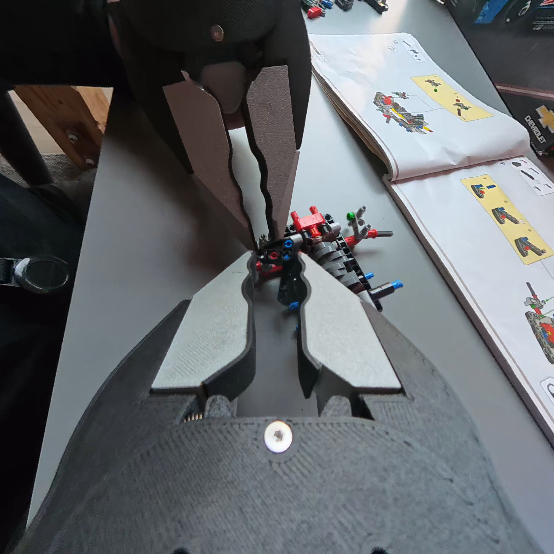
What's the camera depth reading for the point at (164, 136)? A rough figure will do.
12 centimeters
The point at (137, 518) closer than the point at (59, 421)? Yes or no?
Yes
Quick one: depth of the point at (110, 0)? A rough figure will do.
10 centimeters
What's the camera depth reading for the point at (84, 523)? A rough figure will do.
4 centimeters
Work out how far the point at (532, 272) is from the camera's viewpoint. A rough figure will do.
20 centimeters
Is the camera more than 10 centimeters away from the point at (389, 96)? Yes or no?
Yes
So how far is the point at (532, 272) from the point at (137, 518)? A rough figure will do.
30 centimeters
